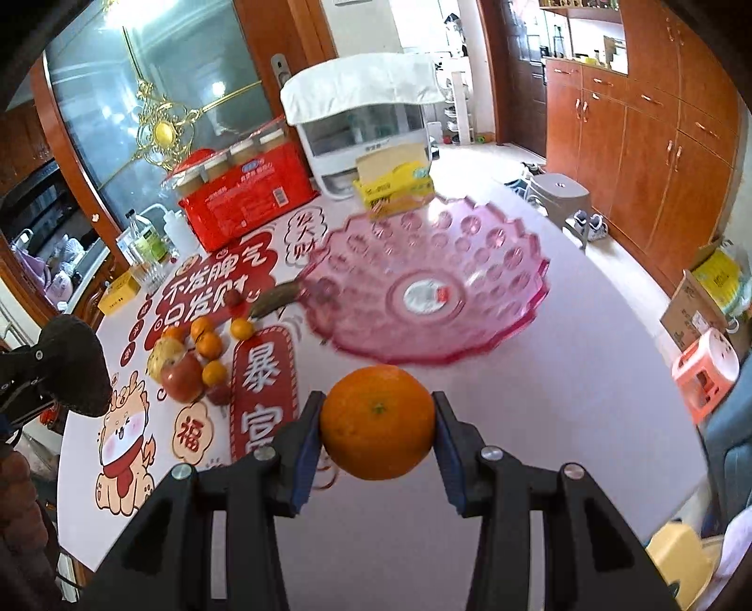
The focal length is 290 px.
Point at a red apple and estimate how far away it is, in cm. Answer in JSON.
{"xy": [181, 380], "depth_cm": 29.9}
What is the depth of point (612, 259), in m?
1.23
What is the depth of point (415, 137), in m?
0.48
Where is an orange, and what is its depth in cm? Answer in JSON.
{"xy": [377, 421], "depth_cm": 9.1}
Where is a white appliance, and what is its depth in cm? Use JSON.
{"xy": [351, 106], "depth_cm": 39.6}
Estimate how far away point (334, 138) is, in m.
0.47
